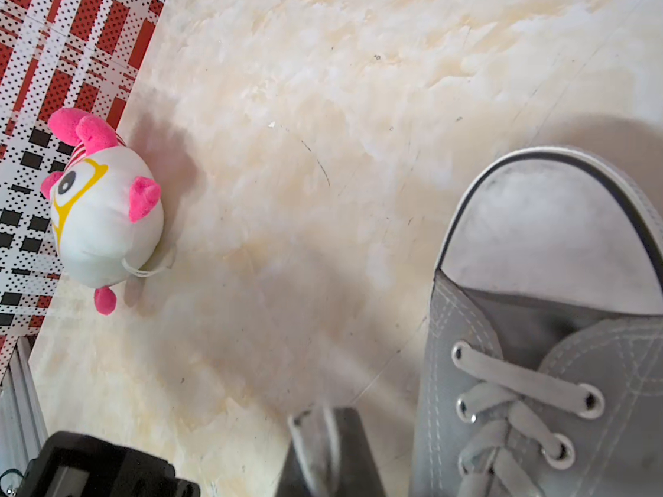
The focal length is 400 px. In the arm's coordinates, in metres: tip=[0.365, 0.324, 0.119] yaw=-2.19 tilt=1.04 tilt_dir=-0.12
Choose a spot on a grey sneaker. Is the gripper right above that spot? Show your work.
Grey sneaker: pixel (566, 432)
Going straight down, the gripper lands at: (441, 427)
Error right in the image ≈ 0.040 m
Error up in the image ≈ 0.000 m
Image right, in the arm's axes = (cos(yaw), sin(yaw)) = (cos(-2.19), sin(-2.19)) = (-0.580, -0.814)
Image up, in the arm's axes = (-sin(yaw), cos(yaw)) = (0.814, -0.580)
Move = error right * image right + error up * image up = 0.040 * (-0.580, -0.814) + 0.000 * (0.814, -0.580) = (-0.023, -0.033) m
New position = tip + move = (0.365, 0.324) + (-0.023, -0.033) = (0.342, 0.291) m
Distance to move = sqrt((-0.023)^2 + (-0.033)^2) = 0.040 m
Lined up (within 0.02 m)? 0.040 >= 0.02, so no
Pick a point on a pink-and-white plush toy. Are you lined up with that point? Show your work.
Pink-and-white plush toy: pixel (105, 193)
Going straight down, the gripper lands at: (441, 427)
Error right in the image ≈ -0.267 m
Error up in the image ≈ 0.152 m
Image right, in the arm's axes = (cos(yaw), sin(yaw)) = (cos(-2.19), sin(-2.19)) = (-0.580, -0.814)
Image up, in the arm's axes = (-sin(yaw), cos(yaw)) = (0.814, -0.580)
Move = error right * image right + error up * image up = -0.267 * (-0.580, -0.814) + 0.152 * (0.814, -0.580) = (0.279, 0.129) m
New position = tip + move = (0.365, 0.324) + (0.279, 0.129) = (0.644, 0.453) m
Distance to move = sqrt(0.279^2 + 0.129^2) = 0.307 m
Lined up (within 0.02 m)? 0.307 >= 0.02, so no
